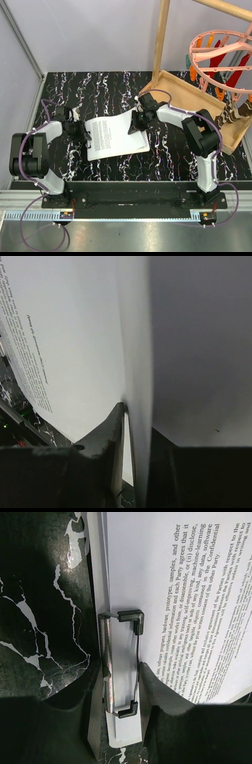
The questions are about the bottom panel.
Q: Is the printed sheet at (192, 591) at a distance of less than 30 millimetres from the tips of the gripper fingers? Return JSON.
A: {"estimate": false}
